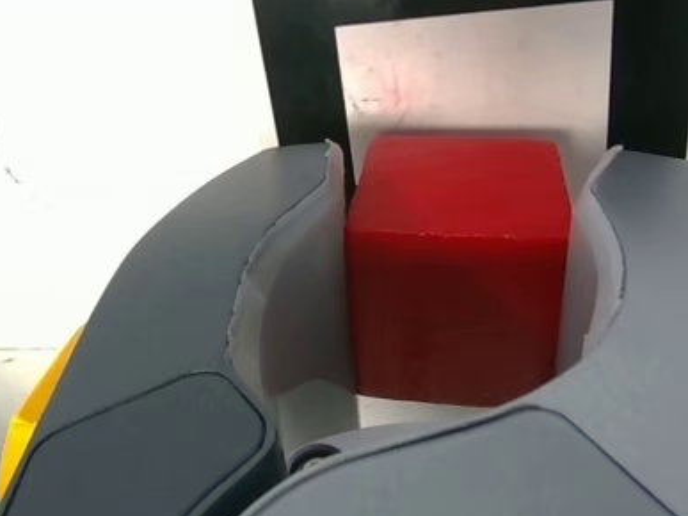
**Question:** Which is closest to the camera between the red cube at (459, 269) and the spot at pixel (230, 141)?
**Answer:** It's the red cube at (459, 269).

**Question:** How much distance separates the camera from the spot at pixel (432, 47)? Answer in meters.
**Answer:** Approximately 0.157 meters.

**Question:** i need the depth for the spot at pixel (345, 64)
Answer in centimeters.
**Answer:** Its depth is about 16.1 centimeters.

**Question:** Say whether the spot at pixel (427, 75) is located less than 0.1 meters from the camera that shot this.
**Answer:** No.

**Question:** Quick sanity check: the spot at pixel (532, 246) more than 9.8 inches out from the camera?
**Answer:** No.

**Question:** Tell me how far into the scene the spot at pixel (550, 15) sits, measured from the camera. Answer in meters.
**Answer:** Maybe 0.150 meters.

